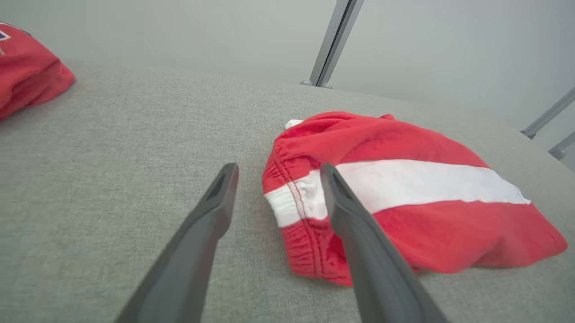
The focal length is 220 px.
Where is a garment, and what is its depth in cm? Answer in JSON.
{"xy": [458, 219], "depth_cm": 13.5}
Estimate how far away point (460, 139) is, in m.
0.332
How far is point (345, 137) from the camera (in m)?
0.149
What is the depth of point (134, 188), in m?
0.151
